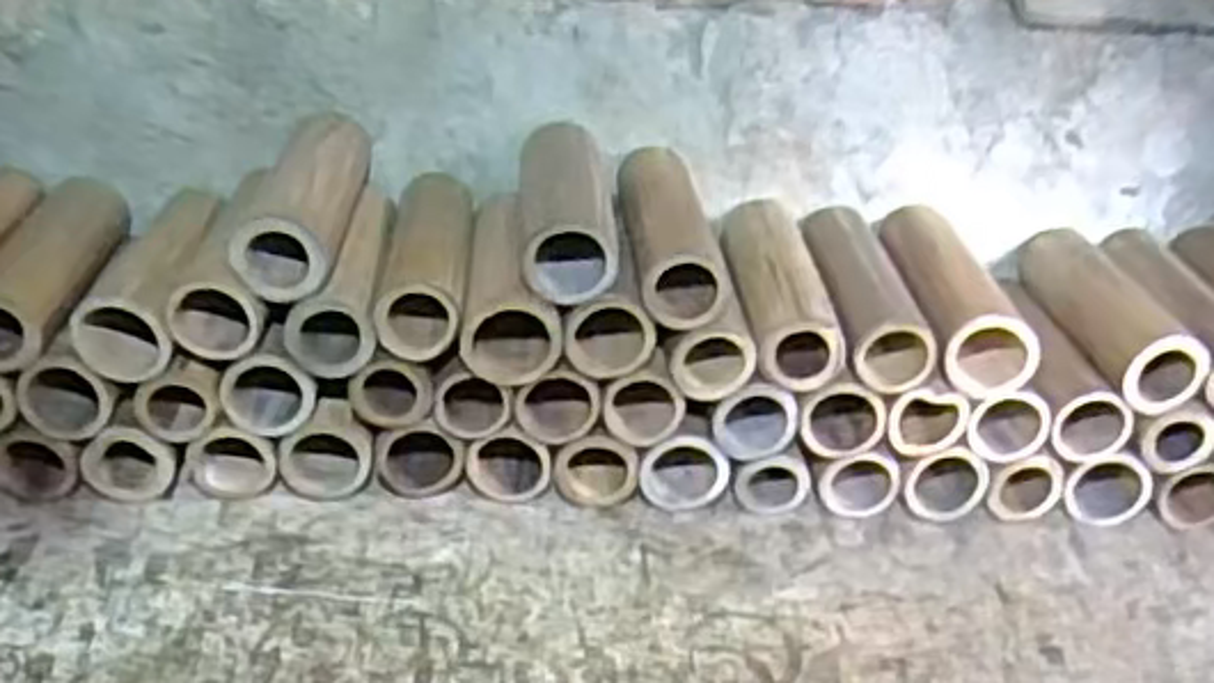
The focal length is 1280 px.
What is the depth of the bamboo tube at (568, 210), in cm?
82.8
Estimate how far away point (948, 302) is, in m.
0.838
